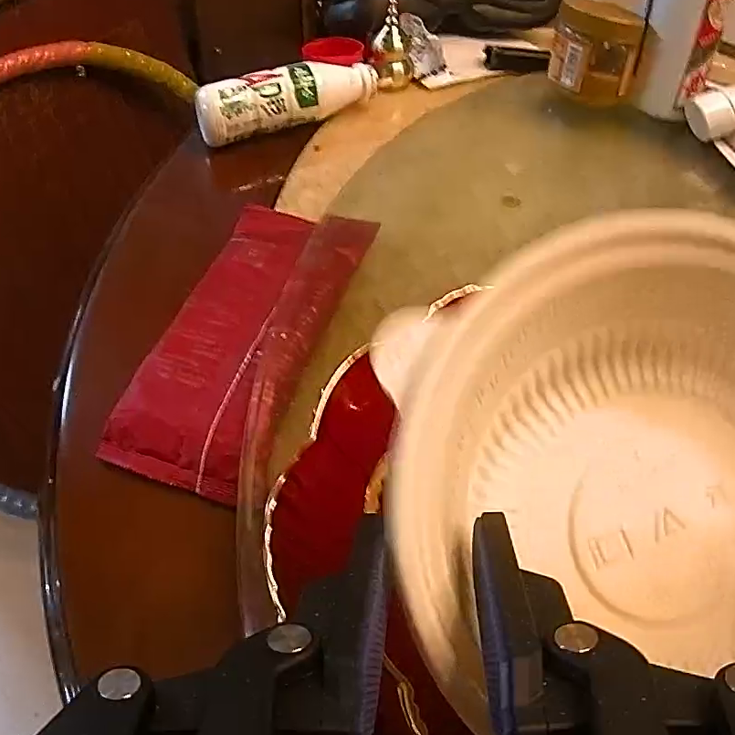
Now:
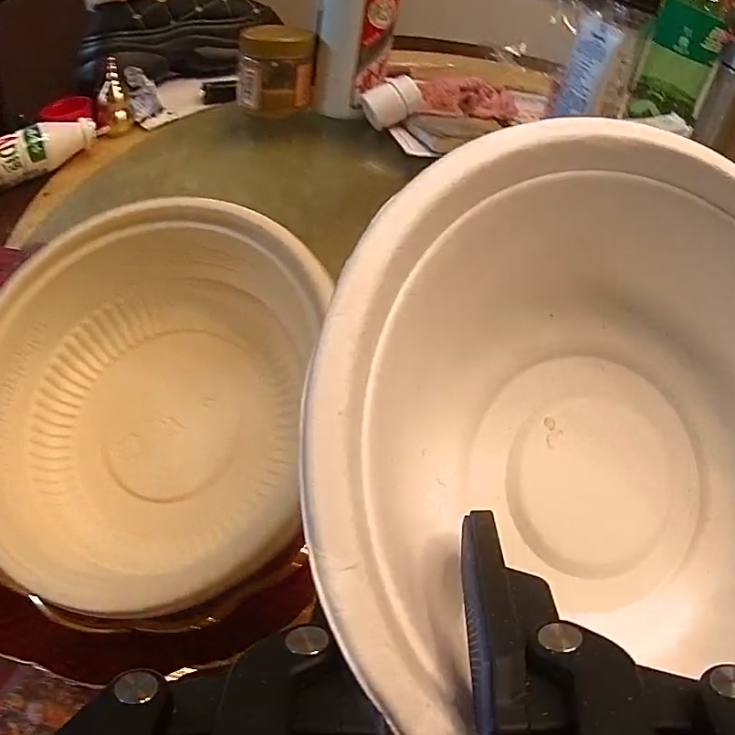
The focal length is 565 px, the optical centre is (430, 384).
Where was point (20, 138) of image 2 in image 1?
[286, 77]
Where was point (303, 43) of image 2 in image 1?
[635, 28]
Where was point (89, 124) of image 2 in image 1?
[370, 73]
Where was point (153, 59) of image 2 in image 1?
[427, 9]
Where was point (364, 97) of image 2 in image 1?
[694, 102]
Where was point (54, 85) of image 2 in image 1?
[253, 23]
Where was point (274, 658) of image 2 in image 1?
on the gripper
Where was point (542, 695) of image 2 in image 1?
on the gripper
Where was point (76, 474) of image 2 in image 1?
hidden
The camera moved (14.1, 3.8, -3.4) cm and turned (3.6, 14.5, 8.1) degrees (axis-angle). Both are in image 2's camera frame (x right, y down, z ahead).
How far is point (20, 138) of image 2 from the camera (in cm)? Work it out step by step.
In image 1: (286, 77)
Lens distortion: too large to triangulate
Depth by eye ≈ 37.4 cm
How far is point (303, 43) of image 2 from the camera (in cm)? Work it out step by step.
In image 1: (635, 28)
Lens distortion: too large to triangulate
Depth by eye ≈ 43.4 cm
